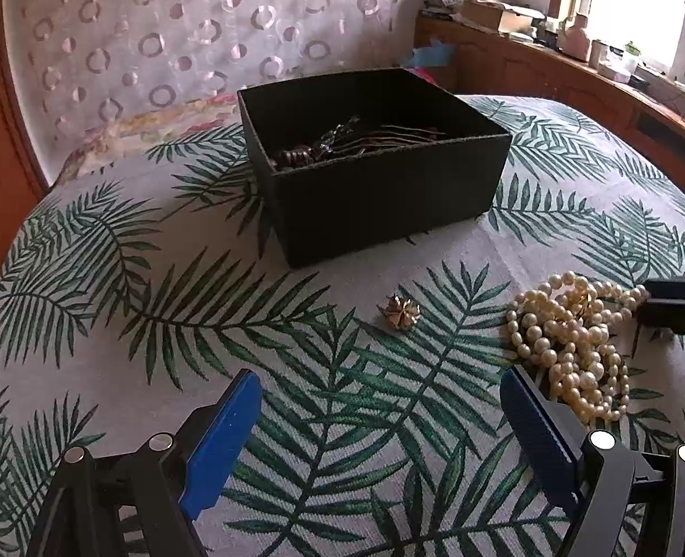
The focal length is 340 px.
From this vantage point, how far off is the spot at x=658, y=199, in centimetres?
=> 21.8 centimetres.
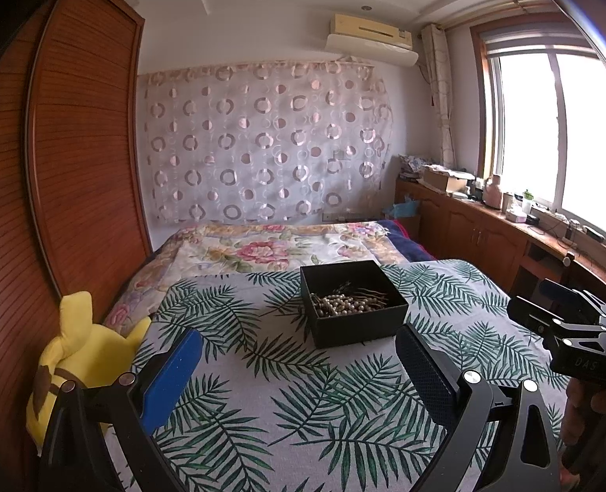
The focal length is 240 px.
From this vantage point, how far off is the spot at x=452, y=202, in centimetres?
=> 150.2 centimetres.
